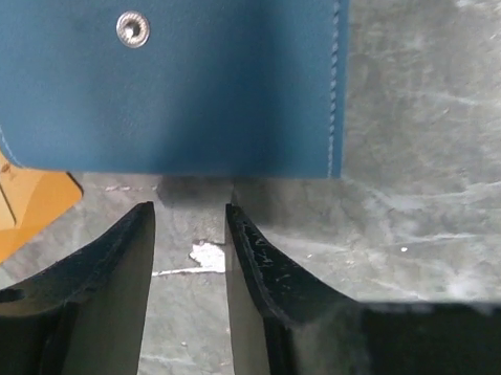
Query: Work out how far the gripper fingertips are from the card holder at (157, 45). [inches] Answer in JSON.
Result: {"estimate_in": 2.3}
